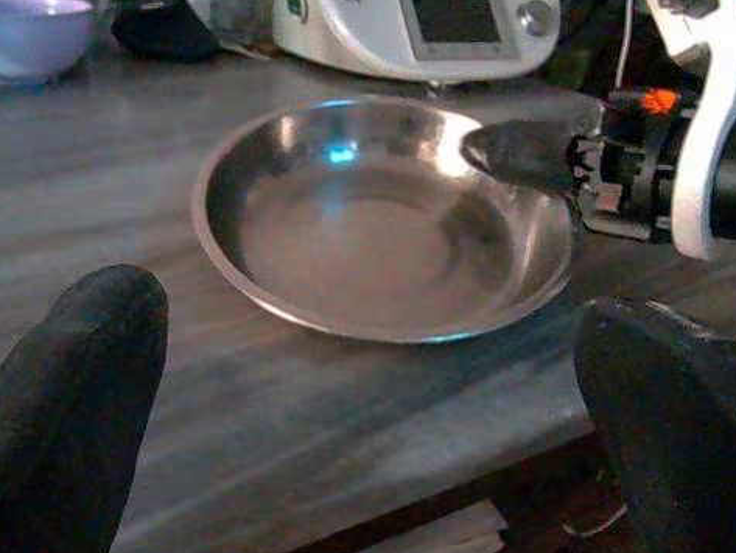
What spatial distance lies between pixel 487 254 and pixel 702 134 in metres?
0.105

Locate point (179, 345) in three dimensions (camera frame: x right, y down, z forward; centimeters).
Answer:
(-7.1, 2.6, 23.3)

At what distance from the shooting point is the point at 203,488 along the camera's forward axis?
0.180 m

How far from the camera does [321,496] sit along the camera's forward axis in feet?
0.610

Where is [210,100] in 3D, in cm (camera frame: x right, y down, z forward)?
(-13.2, -14.7, 51.9)

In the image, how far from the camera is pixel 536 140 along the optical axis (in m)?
0.277

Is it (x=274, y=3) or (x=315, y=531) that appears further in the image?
(x=274, y=3)

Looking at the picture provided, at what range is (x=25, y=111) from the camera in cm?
45.4

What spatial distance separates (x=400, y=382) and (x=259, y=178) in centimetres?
14.5

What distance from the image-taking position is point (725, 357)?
77mm

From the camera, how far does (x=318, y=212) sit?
0.322m

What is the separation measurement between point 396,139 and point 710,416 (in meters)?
0.293

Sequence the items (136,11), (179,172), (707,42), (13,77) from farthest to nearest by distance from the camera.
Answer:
(136,11), (13,77), (179,172), (707,42)

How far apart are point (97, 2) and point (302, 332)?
56.0cm

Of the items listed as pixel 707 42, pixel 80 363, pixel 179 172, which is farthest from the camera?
pixel 179 172

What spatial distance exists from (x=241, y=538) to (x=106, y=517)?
105 millimetres

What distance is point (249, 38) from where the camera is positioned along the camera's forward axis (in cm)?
71.3

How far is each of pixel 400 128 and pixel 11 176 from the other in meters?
0.227

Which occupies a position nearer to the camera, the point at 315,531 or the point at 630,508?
the point at 630,508

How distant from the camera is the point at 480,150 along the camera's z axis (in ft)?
0.979

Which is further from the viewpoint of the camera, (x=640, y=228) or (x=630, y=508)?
(x=640, y=228)

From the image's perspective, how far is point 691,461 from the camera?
2.94 inches

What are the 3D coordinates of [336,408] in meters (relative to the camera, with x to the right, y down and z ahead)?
(-0.011, 0.045, 0.213)
